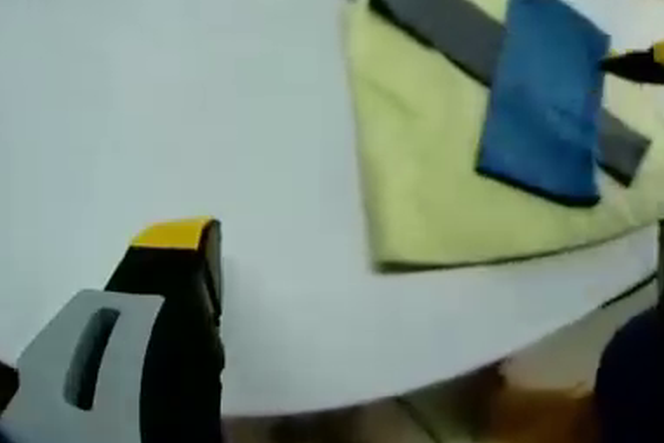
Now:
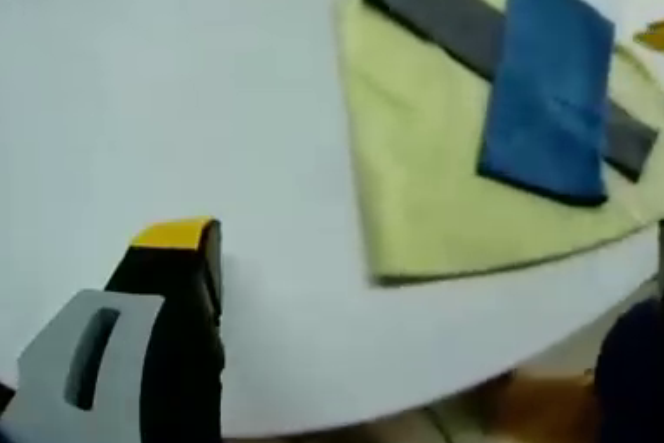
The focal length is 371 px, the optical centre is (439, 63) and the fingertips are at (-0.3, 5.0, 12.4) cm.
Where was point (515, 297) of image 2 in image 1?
[511, 288]
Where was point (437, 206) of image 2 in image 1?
[437, 201]
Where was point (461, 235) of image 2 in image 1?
[459, 229]
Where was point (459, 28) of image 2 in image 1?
[461, 37]
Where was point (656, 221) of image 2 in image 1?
[654, 221]
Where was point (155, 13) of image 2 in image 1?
[166, 11]
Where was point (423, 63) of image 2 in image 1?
[425, 69]
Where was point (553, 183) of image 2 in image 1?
[548, 184]
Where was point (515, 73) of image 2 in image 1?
[513, 81]
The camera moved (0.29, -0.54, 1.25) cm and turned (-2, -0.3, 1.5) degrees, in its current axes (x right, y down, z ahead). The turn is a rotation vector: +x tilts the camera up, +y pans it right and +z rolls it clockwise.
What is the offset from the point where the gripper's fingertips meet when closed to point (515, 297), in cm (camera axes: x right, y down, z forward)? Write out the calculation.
In image 1: (511, 288)
Lens distortion: too large to triangulate
Depth by eye ≈ 14.7 cm
Right of the camera ≈ 3.6 cm
Down from the camera ≈ 11.1 cm
Offset = (right, down, depth) - fingertips = (3.6, 11.1, 14.7) - (-0.3, 5.0, 12.4) = (3.9, 6.1, 2.3) cm
Is that point where the fingertips would close? no
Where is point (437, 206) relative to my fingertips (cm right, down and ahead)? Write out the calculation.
In image 1: (437, 201)
Lens distortion: small
Corrected for the turn = (437, 201) rotated by (2, 0.3, -1.5) degrees = (442, 186)
Shift in y = 186 - 206 = -20 px
Pixels from centre = 186 - 63 = 123 px
Depth = (focal length × move down - pixels from centre × move ahead) / shift = (371 × (-0.54) - 123 × 1.25) / (-20) = (-200.34 - 153.75) / (-20) = -354.09 / (-20) = 17.7 cm
Right of the camera ≈ -0.1 cm
Down from the camera ≈ 7.2 cm
Offset = (right, down, depth) - fingertips = (-0.1, 7.2, 17.7) - (-0.3, 5.0, 12.4) = (0.2, 2.2, 5.3) cm
Is that point where the fingertips would close? no
